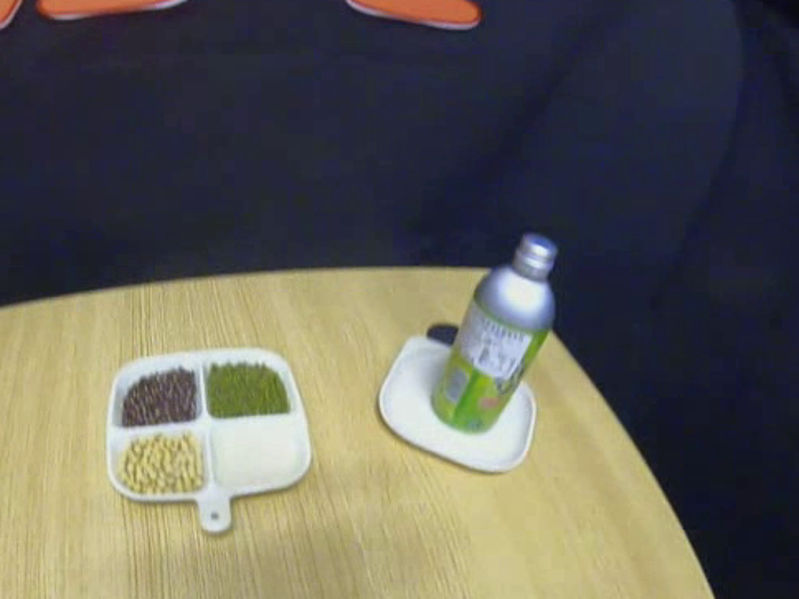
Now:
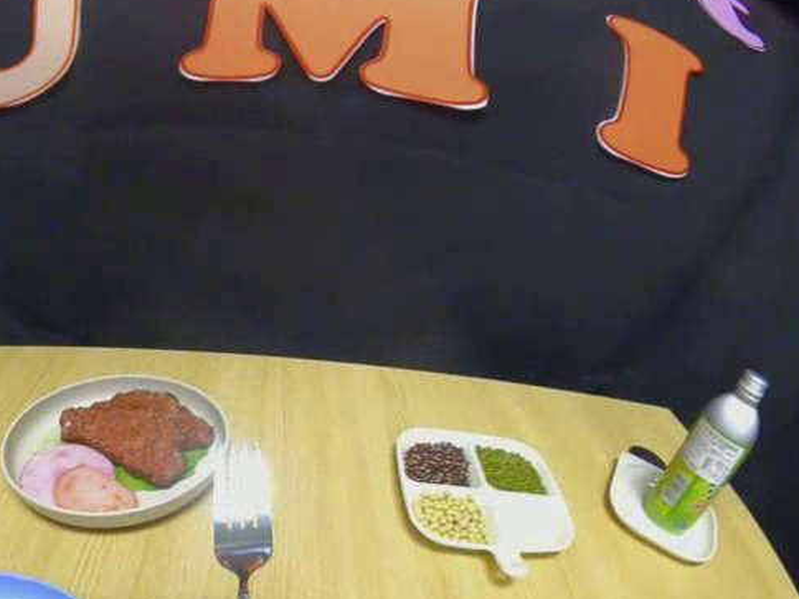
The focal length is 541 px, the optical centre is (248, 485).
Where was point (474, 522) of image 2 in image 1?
[185, 465]
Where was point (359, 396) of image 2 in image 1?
[96, 333]
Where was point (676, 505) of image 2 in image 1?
[461, 402]
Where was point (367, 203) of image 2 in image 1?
[73, 124]
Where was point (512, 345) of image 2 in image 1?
[289, 233]
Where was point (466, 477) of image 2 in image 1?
[189, 409]
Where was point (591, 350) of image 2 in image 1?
[390, 223]
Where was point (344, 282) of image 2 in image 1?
[76, 209]
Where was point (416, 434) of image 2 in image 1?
[140, 368]
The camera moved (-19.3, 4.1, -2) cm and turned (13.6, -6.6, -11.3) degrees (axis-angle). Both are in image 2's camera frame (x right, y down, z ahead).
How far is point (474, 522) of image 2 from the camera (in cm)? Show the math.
Same point in image 1: (185, 465)
Lens distortion: too large to triangulate
Depth by eye ≈ 41.9 cm
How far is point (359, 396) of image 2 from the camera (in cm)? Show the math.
Same point in image 1: (96, 333)
Lens distortion: too large to triangulate
Depth by eye ≈ 60.2 cm
